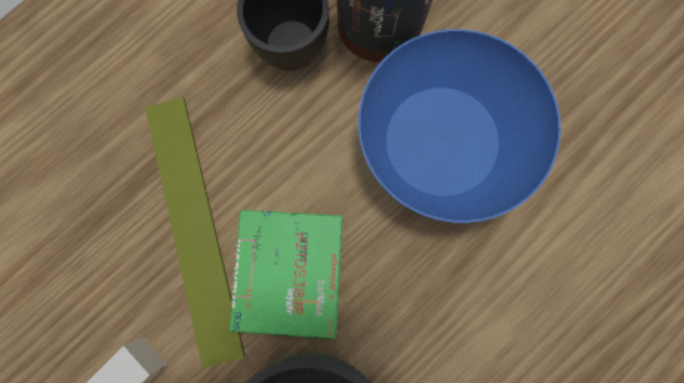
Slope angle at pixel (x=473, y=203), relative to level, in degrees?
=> 61
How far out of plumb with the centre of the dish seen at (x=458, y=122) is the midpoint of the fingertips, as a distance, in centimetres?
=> 14.4
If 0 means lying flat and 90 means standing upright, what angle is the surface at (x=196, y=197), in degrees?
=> 0
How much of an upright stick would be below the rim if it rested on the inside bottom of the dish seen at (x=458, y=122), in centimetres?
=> 4.0
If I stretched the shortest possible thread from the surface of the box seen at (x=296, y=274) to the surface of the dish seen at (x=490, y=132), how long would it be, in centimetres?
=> 2.8
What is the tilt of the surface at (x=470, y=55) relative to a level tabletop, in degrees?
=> 67
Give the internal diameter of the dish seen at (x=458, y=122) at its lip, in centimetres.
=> 10.5
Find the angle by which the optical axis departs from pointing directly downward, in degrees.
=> 8
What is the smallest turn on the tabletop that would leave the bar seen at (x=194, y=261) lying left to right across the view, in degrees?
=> 74
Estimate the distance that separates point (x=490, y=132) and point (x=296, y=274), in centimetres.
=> 14.8
